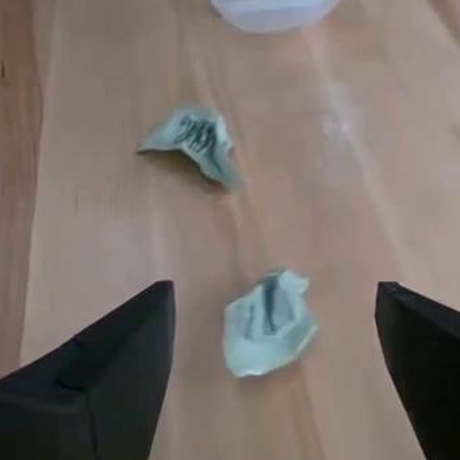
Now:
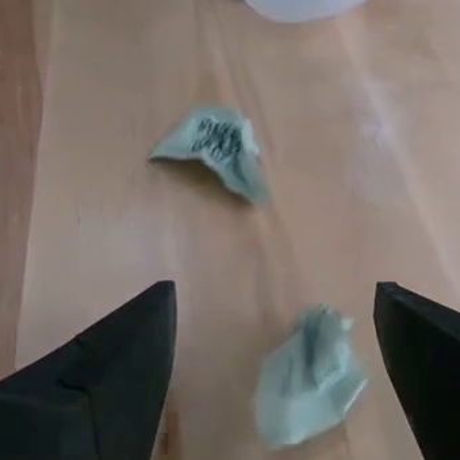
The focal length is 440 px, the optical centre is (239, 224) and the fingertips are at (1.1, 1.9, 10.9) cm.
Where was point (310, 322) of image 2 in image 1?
[270, 278]
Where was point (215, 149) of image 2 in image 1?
[194, 142]
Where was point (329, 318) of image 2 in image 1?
[287, 276]
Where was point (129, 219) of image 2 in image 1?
[121, 204]
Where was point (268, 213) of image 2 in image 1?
[240, 195]
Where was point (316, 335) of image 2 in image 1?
[274, 288]
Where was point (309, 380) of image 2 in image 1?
[269, 326]
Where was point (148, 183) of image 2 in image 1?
[136, 172]
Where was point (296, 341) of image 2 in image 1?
[258, 293]
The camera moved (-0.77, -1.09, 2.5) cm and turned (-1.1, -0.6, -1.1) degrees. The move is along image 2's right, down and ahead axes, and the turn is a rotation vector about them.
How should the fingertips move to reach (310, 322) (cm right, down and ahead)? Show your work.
Same point in image 1: (270, 278)
Lens distortion: small
With the camera's turn undone = (270, 278) rotated by (1.1, 0.6, 1.1) degrees = (274, 270)
Shift in y = 270 - 322 = -52 px
Pixels from centre = 270 - 224 = 46 px
Depth = (focal length * move down - pixels from centre * move ahead) / shift = (440 * (-1.09) - 46 * 2.5) / (-52) = (-479.6 - 115) / (-52) = -594.6 / (-52) = 11.4 cm
Right of the camera = (x - centre x) * depth / focal length = (310 - 239) * 11.4 / 440 = 1.8 cm
Down from the camera = (y - centre y) * depth / focal length = (322 - 224) * 11.4 / 440 = 2.5 cm
From the fingertips = (right, down, depth) - fingertips = (1.8, 2.5, 11.4) - (1.1, 1.9, 10.9) = (0.7, 0.6, 0.5) cm
Would closing now pinch that exact spot? yes
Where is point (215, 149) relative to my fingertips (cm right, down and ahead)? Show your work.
Same point in image 1: (194, 142)
Lens distortion: small
With the camera's turn undone = (194, 142) rotated by (1.1, 0.6, 1.1) degrees = (200, 133)
Shift in y = 133 - 149 = -16 px
Pixels from centre = 133 - 224 = -91 px
Depth = (focal length * move down - pixels from centre * move ahead) / shift = (440 * (-1.09) - (-91) * 2.5) / (-16) = (-479.6 - (-227.5)) / (-16) = -252.1 / (-16) = 15.8 cm
Right of the camera = (x - centre x) * depth / focal length = (215 - 239) * 15.8 / 440 = -0.9 cm
Down from the camera = (y - centre y) * depth / focal length = (149 - 224) * 15.8 / 440 = -2.7 cm
From the fingertips = (right, down, depth) - fingertips = (-0.9, -2.7, 15.8) - (1.1, 1.9, 10.9) = (-2.0, -4.6, 4.9) cm
Would closing now pinch that exact spot? no
